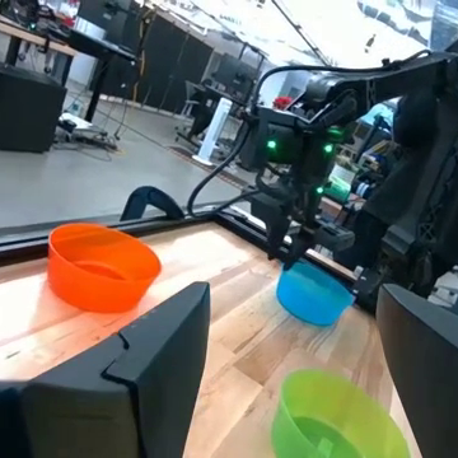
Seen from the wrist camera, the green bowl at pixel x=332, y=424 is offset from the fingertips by 5.7 centimetres right.
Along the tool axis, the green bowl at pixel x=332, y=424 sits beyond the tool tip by 21.9 centimetres.
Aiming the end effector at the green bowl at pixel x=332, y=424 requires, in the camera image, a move down.
